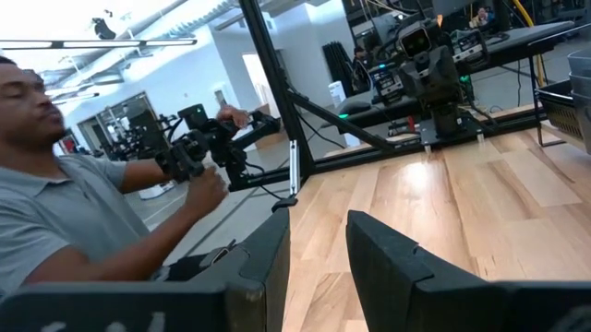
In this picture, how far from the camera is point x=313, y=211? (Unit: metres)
I'd estimate 0.609 metres.
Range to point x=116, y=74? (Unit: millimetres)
Looks like 4876 millimetres.
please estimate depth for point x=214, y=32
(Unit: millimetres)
Approximately 5261 millimetres.
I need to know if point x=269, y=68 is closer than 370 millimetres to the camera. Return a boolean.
false
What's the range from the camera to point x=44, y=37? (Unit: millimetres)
The depth is 3899 millimetres.
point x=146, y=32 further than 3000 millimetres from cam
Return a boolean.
true
